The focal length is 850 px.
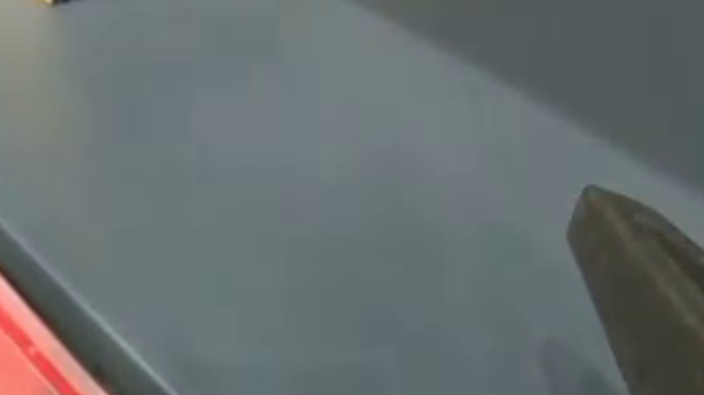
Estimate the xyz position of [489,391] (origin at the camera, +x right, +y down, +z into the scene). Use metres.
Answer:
(0.026, 0.038, 0.173)

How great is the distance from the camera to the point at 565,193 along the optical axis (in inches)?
8.54

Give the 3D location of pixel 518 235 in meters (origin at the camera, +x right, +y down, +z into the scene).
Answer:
(0.037, 0.009, 0.204)

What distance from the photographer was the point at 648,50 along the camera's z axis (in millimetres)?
268

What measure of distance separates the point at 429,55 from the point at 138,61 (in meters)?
0.082

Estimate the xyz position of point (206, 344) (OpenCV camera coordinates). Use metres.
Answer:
(-0.030, 0.030, 0.171)

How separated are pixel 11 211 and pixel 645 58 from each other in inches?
7.25

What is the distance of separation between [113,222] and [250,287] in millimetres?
37

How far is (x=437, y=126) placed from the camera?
22.9 centimetres

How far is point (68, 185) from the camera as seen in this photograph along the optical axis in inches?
7.81

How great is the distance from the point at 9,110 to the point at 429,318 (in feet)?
0.396

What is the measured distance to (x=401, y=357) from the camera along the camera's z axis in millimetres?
176

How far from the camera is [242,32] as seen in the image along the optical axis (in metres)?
0.250

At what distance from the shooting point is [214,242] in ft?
0.626

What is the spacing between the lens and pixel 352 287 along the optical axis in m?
0.187

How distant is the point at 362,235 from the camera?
0.198 m

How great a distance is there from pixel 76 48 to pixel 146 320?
0.328 ft

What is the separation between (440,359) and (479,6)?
5.35 inches
